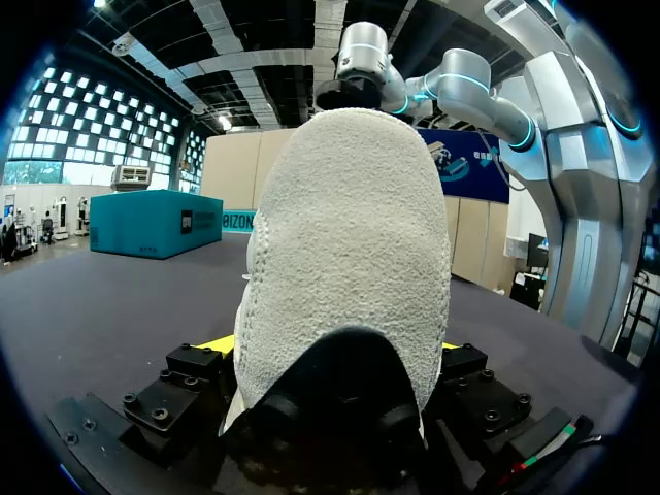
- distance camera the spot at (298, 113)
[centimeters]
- 575.9 cm
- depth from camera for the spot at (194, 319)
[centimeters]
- 16.8 cm
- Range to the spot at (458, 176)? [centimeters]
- 158.4 cm
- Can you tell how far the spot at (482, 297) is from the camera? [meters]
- 0.294 m
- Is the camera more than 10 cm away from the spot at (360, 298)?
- no
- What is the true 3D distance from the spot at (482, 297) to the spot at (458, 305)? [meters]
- 0.083 m
